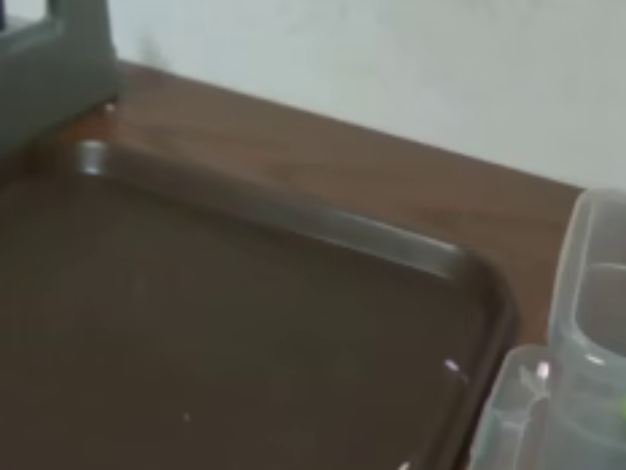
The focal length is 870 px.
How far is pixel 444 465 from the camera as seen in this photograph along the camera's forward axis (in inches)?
13.55

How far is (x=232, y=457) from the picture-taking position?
342 mm

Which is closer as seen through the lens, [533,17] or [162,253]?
[162,253]

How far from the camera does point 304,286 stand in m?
0.450

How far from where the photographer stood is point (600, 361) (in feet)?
0.829

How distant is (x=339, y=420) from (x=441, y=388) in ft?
0.176

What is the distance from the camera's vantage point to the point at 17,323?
40.4 centimetres

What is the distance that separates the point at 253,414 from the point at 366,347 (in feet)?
0.229

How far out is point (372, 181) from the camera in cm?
57.4

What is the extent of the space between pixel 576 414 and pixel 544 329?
0.179 meters

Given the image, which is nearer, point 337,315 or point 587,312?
point 587,312

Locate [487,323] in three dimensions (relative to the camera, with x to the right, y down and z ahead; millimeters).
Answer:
(89, 45, 431)

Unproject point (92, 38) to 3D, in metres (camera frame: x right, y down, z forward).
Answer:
(-0.142, -0.130, 0.611)

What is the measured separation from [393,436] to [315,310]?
0.302 ft

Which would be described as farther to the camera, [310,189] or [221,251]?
[310,189]

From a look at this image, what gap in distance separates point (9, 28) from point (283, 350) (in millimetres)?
273

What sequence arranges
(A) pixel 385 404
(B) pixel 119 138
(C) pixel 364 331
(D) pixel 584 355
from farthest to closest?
1. (B) pixel 119 138
2. (C) pixel 364 331
3. (A) pixel 385 404
4. (D) pixel 584 355

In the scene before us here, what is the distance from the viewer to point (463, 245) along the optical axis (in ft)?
1.540

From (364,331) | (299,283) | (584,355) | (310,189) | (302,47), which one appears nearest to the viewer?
(584,355)

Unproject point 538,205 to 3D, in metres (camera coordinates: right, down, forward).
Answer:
(0.151, -0.020, 0.568)

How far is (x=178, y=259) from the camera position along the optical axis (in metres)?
0.461

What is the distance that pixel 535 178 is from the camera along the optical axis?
60.7cm

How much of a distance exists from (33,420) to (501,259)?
0.268 meters
